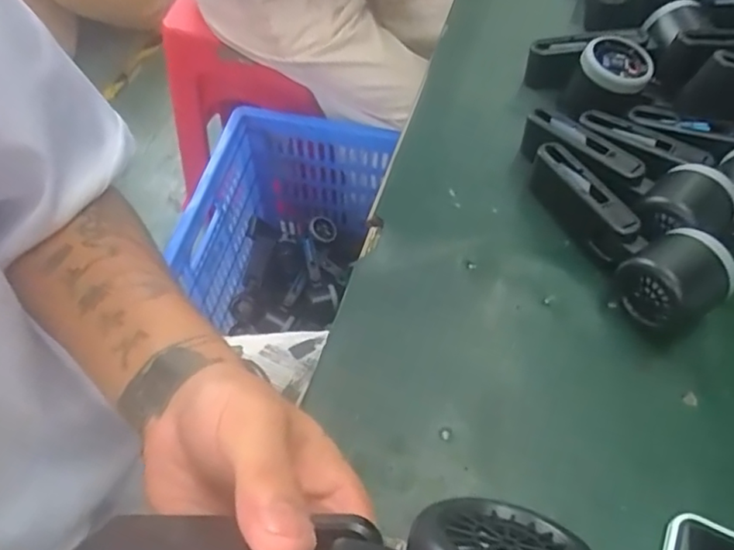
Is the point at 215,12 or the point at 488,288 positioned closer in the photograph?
the point at 488,288

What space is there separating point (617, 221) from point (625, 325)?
75mm

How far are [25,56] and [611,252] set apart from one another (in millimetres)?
387

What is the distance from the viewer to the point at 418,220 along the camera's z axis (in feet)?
1.541

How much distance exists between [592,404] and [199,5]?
88.2 centimetres

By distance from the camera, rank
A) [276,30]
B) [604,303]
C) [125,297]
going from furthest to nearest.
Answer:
[276,30] → [604,303] → [125,297]

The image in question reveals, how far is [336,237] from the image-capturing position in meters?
1.224

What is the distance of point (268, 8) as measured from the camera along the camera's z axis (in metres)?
0.896

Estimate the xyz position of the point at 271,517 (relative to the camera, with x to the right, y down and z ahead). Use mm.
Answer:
(-28, 70, 171)

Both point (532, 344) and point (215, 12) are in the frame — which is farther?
point (215, 12)

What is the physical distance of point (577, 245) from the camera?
1.476ft

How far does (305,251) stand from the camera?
1163 mm

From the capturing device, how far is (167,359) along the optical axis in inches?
11.42

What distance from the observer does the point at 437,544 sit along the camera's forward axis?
16.8cm

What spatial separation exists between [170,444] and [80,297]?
0.383 feet

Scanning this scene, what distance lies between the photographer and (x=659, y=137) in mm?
465

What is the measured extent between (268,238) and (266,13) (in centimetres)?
41.6

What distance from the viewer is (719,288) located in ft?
1.293

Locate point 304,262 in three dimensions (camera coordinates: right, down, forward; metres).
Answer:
(-0.123, -0.025, 1.162)

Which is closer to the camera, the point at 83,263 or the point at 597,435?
the point at 83,263

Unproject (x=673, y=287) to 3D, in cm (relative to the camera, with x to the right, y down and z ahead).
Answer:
(19.5, 0.8, 37.9)

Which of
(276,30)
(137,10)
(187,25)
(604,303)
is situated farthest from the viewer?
(137,10)

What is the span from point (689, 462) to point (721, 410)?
0.157 ft
